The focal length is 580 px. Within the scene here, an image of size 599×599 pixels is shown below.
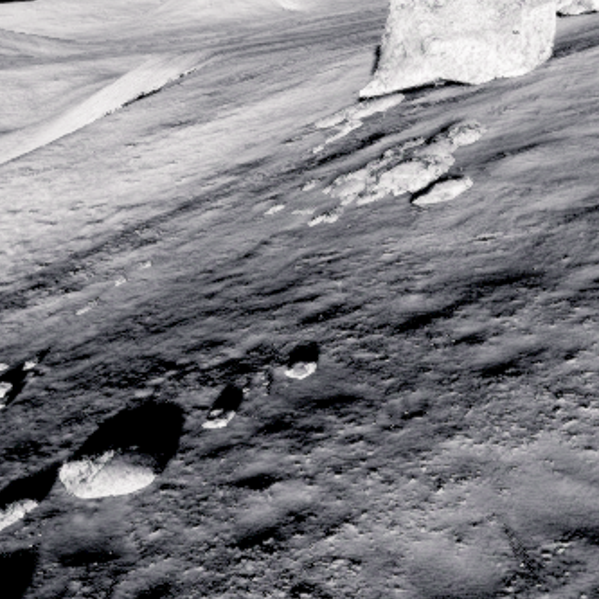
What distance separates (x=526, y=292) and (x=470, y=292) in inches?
36.0

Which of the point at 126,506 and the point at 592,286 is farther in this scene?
the point at 592,286

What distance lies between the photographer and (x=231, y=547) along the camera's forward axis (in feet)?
21.1

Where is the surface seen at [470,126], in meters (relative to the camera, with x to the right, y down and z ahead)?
(4.88, -4.97, 18.65)

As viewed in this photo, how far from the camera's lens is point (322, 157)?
80.3 ft

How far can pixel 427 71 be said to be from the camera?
2522 centimetres

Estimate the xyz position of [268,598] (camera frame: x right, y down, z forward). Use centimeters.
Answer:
(-31, 308, 563)

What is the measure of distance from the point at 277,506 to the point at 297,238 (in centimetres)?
1071

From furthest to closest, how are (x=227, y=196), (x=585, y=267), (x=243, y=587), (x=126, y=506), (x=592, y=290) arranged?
(x=227, y=196) → (x=585, y=267) → (x=592, y=290) → (x=126, y=506) → (x=243, y=587)

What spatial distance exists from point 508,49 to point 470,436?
69.1 ft

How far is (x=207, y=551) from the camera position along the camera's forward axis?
6470 mm

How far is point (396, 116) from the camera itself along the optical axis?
25772 mm

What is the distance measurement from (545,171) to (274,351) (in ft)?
26.6

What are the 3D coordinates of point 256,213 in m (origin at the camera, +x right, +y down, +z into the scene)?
(-1.63, -3.00, 20.99)

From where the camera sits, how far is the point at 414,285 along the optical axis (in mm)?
11719

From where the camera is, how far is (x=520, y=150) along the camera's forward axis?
54.4 feet

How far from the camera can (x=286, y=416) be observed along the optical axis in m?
8.81

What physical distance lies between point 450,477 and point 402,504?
2.18ft

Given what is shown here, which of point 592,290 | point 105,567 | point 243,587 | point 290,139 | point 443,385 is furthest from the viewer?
point 290,139

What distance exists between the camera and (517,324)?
9447 mm

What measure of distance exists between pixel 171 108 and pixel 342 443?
1704 inches

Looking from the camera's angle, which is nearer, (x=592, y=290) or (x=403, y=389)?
(x=403, y=389)

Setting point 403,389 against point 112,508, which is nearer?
point 112,508
